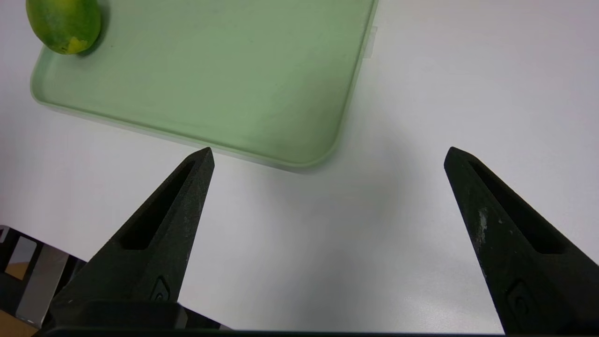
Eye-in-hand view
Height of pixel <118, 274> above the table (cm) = 19
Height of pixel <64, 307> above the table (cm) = 20
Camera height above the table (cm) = 25
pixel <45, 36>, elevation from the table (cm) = 5
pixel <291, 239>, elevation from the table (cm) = 0
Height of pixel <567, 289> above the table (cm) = 17
